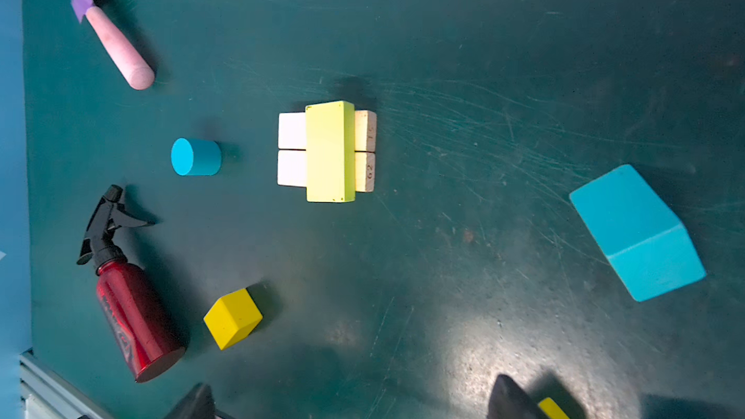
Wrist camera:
<question>Would moving the gripper rightward in the image take it from the teal house-shape located at (638,231) toward the lime slab located at (330,151)?
[a] yes [b] no</question>
<answer>b</answer>
<question>Would the teal house-shape located at (638,231) need a longer hook than the lime slab located at (330,151) to pull it in to the camera?
[a] yes [b] no</question>
<answer>b</answer>
<question>Ranked by vertical place in the image, with rank 1 nearest the top edge, which of the lime slab located at (330,151) or the teal house-shape located at (638,231) has the lower-numbered rank?
[a] the teal house-shape [b] the lime slab</question>
<answer>b</answer>
<question>When the lime slab located at (330,151) is pulled away from the teal house-shape located at (638,231), which side of the lime slab located at (330,151) goes last, left or right?
[a] left [b] right</question>
<answer>b</answer>
